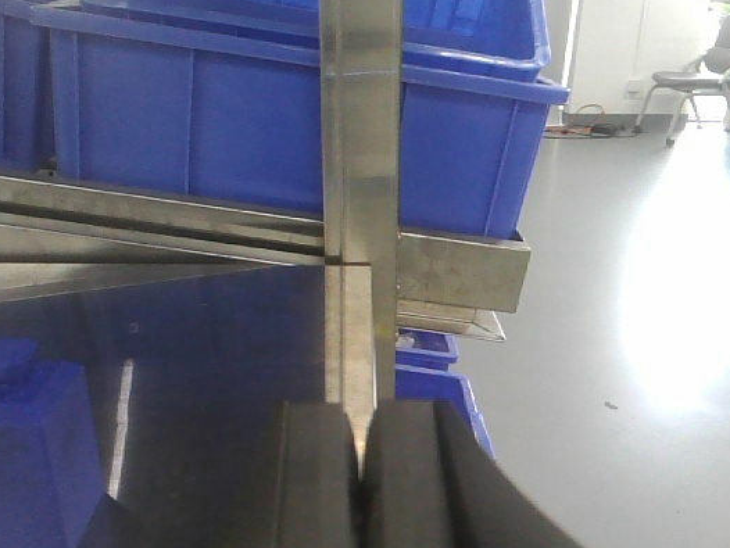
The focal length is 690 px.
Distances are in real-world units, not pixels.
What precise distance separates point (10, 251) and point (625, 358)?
1.692m

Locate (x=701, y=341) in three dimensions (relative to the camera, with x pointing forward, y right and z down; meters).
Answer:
(2.023, 0.974, 0.197)

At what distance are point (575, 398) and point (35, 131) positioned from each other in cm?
141.7

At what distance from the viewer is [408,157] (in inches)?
24.98

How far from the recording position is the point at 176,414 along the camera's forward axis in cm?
38.7

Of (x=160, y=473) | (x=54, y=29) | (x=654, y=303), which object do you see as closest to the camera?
(x=160, y=473)

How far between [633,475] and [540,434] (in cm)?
20.9

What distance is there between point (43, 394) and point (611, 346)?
1.910 meters

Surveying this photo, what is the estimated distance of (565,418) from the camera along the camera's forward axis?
163.9 cm

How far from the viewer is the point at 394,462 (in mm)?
109

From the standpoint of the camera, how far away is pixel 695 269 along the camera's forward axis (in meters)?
2.549

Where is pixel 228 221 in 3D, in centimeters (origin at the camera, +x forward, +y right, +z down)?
(62.3, -12.5, -4.8)

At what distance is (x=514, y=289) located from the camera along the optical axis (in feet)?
2.177

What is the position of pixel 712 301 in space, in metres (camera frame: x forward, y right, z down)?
(2.290, 1.139, 0.091)

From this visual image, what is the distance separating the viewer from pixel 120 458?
350mm

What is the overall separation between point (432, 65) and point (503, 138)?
94 millimetres

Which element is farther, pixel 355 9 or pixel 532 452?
pixel 532 452

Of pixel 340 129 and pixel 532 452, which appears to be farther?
pixel 532 452

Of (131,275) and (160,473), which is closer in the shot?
(160,473)

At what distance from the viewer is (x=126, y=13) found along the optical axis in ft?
1.947

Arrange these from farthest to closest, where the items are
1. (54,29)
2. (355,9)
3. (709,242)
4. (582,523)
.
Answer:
(709,242) > (582,523) > (54,29) > (355,9)

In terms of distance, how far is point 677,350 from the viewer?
1966 millimetres

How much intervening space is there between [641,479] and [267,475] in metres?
1.515
